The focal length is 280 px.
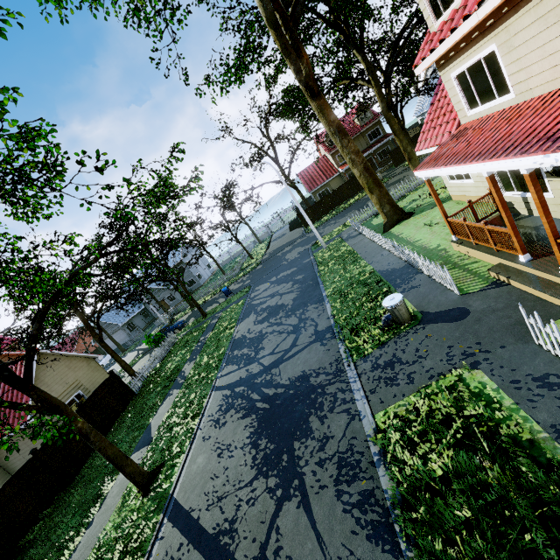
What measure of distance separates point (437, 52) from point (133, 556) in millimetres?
16646

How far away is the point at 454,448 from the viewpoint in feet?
17.4

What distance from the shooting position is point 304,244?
30469 millimetres

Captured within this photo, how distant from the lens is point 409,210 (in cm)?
1806

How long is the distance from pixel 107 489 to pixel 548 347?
15.7 meters

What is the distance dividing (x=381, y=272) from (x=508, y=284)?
5.74 meters

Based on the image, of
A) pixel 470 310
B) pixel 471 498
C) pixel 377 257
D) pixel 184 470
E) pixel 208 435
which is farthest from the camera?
pixel 377 257

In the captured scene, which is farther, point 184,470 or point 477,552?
point 184,470

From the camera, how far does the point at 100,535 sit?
30.5 ft

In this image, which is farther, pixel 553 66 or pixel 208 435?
pixel 208 435

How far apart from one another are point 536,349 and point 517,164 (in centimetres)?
382

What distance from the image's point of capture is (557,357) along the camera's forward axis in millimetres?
5504

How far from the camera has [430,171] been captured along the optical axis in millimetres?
8938

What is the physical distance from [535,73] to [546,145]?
116 inches

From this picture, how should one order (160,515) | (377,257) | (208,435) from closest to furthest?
(160,515)
(208,435)
(377,257)

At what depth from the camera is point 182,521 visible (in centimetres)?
789

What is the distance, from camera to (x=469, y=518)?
14.4 feet

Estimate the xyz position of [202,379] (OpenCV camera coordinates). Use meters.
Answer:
(-4.30, 5.51, 15.55)

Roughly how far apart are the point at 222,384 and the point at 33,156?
36.5 feet

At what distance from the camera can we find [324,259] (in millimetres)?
20891

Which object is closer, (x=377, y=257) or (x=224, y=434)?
(x=224, y=434)

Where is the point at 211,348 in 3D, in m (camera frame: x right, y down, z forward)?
(-4.68, 4.68, 19.09)

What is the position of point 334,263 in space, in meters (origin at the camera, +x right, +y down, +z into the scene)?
(3.64, -1.08, 18.66)
